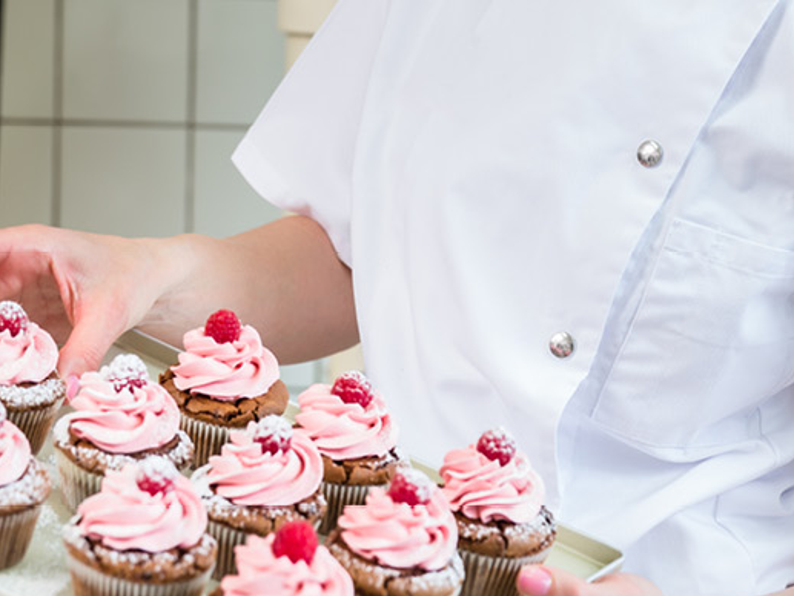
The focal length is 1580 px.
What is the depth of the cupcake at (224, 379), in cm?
118.8
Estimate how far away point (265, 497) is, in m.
1.069
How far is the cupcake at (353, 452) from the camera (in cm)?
112.3
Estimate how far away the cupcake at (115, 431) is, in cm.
111.6
